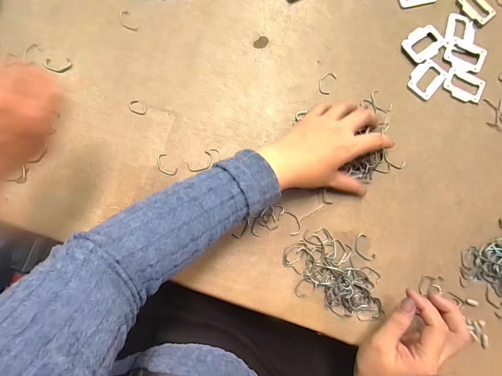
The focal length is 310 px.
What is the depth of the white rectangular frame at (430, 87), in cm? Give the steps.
Endpoints: (437, 65), (413, 93)
Physical size ≈ 4.8 cm
Size in the image = sqrt((437 - 413)^2 + (93 - 65)^2) = 37 px
Distance = focal length * physical size / size in the image = 310 * 4.8 / 37 = 40.2 cm
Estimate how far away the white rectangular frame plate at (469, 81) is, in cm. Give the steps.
Endpoints: (445, 79), (482, 94)
Physical size ≈ 5.1 cm
Size in the image = sqrt((482 - 445)^2 + (94 - 79)^2) = 40 px
Distance = focal length * physical size / size in the image = 310 * 5.1 / 40 = 39.5 cm
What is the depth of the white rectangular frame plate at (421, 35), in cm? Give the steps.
Endpoints: (408, 56), (437, 31)
Physical size ≈ 5.1 cm
Size in the image = sqrt((437 - 408)^2 + (56 - 31)^2) = 38 px
Distance = focal length * physical size / size in the image = 310 * 5.1 / 38 = 41.6 cm
